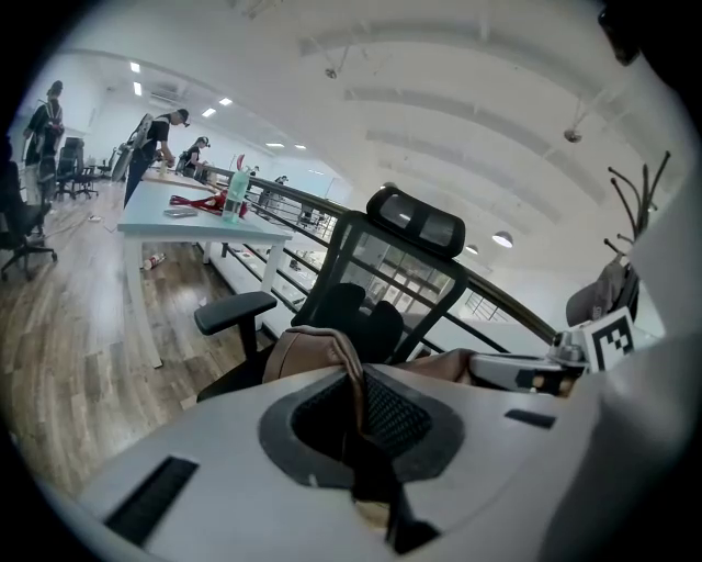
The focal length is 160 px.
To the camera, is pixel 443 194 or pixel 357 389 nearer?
pixel 357 389

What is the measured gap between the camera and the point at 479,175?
111.00 inches

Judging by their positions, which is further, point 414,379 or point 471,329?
point 471,329

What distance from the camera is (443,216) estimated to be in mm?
522

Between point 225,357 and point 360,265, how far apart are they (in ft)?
3.168

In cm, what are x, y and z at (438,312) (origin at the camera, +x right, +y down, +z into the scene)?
(29.3, 10.5, 52.4)

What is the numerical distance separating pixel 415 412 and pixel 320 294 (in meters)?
0.557

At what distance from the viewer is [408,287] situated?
0.552 meters

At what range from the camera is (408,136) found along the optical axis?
2979mm

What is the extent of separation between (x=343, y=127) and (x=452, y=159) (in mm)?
2665

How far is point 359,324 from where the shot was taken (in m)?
0.574

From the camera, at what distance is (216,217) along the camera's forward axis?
613mm

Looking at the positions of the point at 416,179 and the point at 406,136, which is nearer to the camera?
the point at 406,136

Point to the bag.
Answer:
(310, 347)

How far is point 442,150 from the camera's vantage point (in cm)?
286.5

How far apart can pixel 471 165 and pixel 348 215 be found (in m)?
4.132

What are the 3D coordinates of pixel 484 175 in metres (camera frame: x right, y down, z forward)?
(2.958, -2.397, 2.741)

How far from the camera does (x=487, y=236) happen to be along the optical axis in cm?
404.1
